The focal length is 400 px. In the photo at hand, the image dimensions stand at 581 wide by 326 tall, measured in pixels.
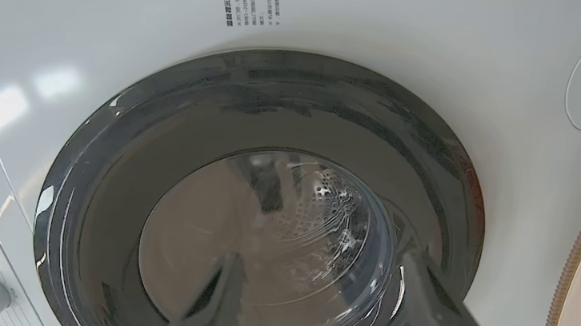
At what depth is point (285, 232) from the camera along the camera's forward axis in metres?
0.530

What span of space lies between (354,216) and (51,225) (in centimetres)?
34.6

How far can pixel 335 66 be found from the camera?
0.375m

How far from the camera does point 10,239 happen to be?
1.536 feet

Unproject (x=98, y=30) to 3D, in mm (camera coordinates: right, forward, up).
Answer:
(-168, 380, 114)

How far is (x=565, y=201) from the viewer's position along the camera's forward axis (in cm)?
50.5

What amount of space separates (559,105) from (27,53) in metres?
0.555

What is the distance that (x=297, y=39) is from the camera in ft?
1.301

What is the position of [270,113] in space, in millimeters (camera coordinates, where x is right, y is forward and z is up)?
(-19, 393, 46)

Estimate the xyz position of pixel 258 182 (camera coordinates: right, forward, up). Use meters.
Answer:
(-0.040, 0.501, -0.025)

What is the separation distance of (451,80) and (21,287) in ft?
1.894

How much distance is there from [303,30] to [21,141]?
0.985 feet

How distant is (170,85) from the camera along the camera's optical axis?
0.369 m

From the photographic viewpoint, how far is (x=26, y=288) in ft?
1.650

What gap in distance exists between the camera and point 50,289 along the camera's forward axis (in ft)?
1.454

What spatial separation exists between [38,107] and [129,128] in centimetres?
9.7

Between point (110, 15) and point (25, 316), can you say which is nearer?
point (110, 15)

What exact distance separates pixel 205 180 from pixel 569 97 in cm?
43.8

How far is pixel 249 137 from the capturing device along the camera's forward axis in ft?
1.323
